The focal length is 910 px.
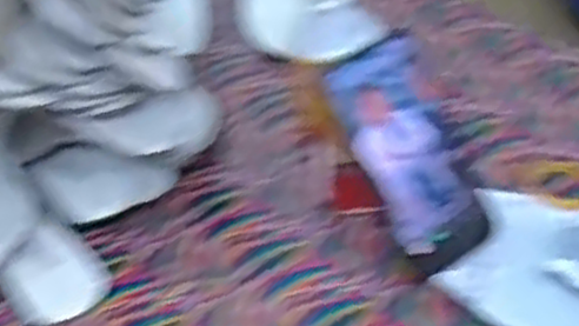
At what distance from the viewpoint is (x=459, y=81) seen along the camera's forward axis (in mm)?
835

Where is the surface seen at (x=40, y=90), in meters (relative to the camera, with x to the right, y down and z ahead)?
(-0.171, -0.051, 0.659)

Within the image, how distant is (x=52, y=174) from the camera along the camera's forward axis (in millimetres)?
763

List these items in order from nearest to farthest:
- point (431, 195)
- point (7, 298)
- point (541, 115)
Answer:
point (431, 195) < point (7, 298) < point (541, 115)

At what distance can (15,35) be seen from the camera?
65.8cm

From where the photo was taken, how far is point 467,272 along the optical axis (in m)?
0.615

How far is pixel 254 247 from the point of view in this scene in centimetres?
69.0

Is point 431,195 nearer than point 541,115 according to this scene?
Yes

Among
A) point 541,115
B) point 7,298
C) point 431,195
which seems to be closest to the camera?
point 431,195

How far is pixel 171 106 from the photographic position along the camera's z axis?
28.36 inches

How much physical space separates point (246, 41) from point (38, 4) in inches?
11.19

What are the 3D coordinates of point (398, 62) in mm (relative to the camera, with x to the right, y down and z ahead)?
(75, -69, 620)

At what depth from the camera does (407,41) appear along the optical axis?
62.1cm

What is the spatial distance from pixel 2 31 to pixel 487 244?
0.368m

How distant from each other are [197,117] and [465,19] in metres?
0.299

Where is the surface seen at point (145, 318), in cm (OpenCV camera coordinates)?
(-10.0, 10.9, 65.8)

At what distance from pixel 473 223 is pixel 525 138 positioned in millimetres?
137

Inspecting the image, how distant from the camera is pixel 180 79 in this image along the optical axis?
706mm

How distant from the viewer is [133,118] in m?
0.710

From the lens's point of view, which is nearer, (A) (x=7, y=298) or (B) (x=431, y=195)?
(B) (x=431, y=195)

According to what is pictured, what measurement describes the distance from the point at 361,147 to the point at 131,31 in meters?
0.198

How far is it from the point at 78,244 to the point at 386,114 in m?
0.258
